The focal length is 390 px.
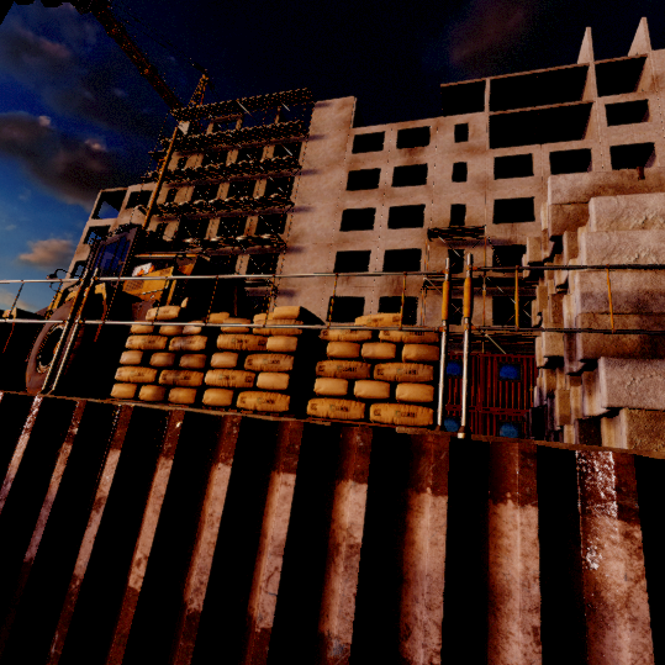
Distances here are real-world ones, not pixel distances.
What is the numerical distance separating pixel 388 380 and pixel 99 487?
254 centimetres

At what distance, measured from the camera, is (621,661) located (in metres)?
1.88

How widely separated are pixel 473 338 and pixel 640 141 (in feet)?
62.9

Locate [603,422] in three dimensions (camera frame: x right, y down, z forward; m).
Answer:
(2.29, 0.76, 3.19)

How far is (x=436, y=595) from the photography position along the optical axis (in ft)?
7.24

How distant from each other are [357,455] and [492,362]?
54.9ft

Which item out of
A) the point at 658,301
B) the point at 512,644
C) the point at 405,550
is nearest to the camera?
the point at 512,644

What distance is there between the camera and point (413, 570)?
235 centimetres

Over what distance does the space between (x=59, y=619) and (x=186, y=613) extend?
1.02 meters

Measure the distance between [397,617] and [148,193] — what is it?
48538 mm

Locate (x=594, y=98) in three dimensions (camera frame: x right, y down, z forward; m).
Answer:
(20.43, -18.28, 29.40)

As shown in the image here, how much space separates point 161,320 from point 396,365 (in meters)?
3.10

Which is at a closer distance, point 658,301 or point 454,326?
point 658,301

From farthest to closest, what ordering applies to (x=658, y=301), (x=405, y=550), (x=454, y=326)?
(x=454, y=326) > (x=658, y=301) > (x=405, y=550)

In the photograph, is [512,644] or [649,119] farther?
[649,119]

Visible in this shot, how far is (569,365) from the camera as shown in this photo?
11.2 ft

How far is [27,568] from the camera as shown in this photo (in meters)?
3.13

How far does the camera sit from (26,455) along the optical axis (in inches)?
139

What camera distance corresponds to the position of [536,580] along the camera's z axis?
2078 mm

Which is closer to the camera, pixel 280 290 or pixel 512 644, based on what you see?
pixel 512 644

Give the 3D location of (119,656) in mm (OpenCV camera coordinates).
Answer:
(-1380, 2113, 2682)

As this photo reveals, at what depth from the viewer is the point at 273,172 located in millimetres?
36954

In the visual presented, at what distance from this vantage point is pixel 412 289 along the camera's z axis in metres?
28.8
